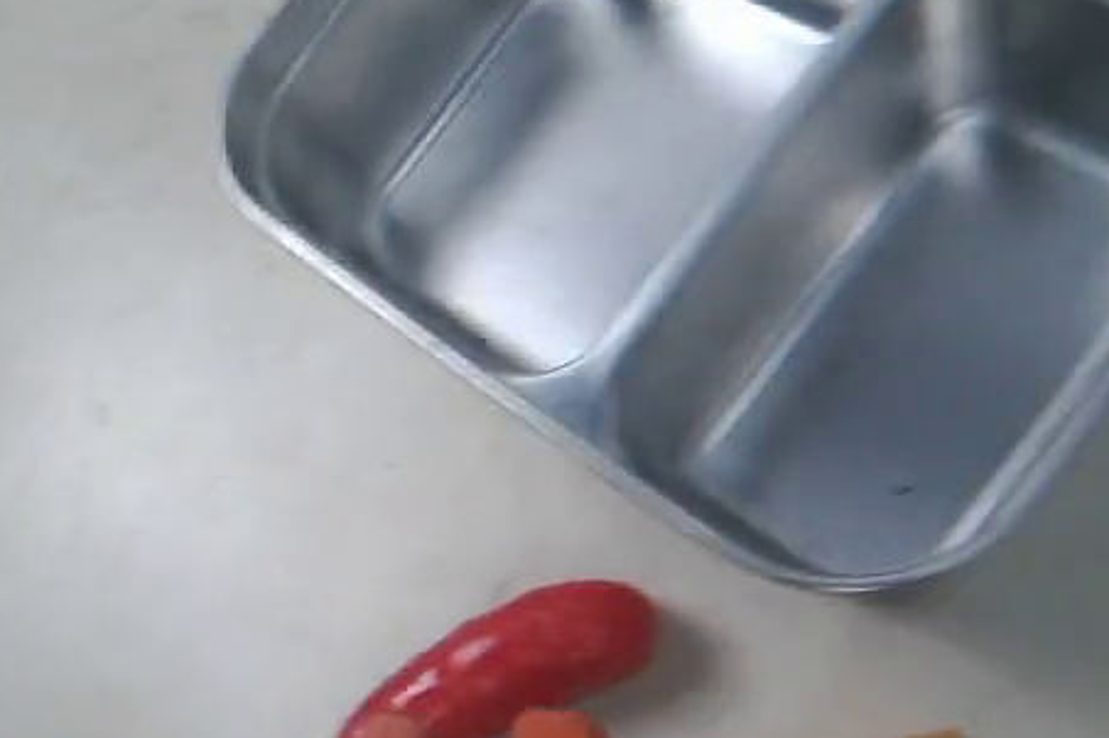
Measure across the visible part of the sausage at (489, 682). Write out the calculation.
True size ≈ 2.5 cm
Edge pixels: (459, 626), (509, 718)
Size in pixels = √((509 - 459)² + (718 - 626)²) = 105 px
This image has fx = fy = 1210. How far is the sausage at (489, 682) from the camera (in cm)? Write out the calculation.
Depth = focal length × true size / size in pixels = 1210 × 2.5 / 105 = 28.8 cm
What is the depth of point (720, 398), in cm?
30.4
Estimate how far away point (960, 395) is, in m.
0.283
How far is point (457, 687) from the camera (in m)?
0.281
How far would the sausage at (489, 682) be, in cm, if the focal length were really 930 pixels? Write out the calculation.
Depth = focal length × true size / size in pixels = 930 × 2.5 / 105 = 22.1 cm
